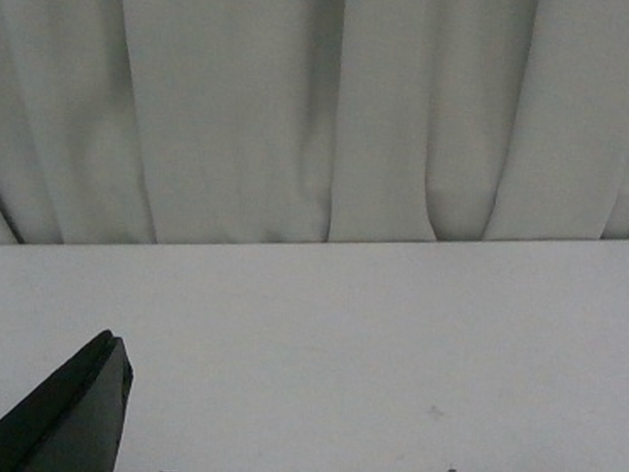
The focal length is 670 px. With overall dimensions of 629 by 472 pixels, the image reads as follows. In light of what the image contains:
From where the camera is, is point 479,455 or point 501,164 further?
point 501,164

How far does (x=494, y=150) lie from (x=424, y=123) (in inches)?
2.73

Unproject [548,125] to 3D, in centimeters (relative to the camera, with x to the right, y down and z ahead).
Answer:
(17.0, -8.1, 48.2)

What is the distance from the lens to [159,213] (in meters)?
0.553

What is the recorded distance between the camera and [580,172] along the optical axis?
1.691 ft

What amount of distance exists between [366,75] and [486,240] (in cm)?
20.9

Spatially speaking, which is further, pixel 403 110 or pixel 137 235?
pixel 137 235

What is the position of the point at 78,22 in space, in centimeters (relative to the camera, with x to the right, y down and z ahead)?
(-16.0, -14.5, 44.3)

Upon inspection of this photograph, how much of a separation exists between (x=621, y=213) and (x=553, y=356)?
166 millimetres

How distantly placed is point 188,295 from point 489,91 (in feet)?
0.906

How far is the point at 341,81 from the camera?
0.457 meters

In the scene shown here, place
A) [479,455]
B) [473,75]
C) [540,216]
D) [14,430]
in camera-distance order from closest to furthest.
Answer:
[14,430], [479,455], [473,75], [540,216]

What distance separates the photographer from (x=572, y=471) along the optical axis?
15.54 inches

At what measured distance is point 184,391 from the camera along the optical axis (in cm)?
44.8

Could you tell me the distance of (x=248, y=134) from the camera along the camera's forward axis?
1.635 ft

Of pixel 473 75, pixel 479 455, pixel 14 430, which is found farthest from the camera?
pixel 473 75

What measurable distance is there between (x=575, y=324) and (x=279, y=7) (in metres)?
0.312

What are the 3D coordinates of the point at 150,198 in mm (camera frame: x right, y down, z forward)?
(-131, -31, 539)

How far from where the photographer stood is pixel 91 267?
1.836 feet

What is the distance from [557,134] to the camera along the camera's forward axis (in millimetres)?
487

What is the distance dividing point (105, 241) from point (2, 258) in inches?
3.35

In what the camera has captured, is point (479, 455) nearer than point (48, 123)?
Yes

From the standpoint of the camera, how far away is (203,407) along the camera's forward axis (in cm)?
43.6
